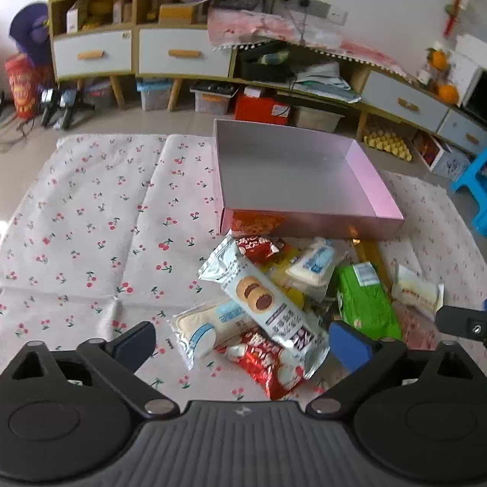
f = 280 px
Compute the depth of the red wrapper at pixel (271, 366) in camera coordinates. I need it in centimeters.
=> 22 centimeters
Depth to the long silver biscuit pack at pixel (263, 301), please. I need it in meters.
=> 0.23 meters
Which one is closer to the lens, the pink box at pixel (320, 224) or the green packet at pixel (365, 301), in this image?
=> the green packet
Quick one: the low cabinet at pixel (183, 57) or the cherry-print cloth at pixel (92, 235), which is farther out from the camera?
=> the low cabinet
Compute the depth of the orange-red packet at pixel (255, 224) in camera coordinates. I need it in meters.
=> 0.28 meters
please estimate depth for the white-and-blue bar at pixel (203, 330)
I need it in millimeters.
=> 234 millimeters
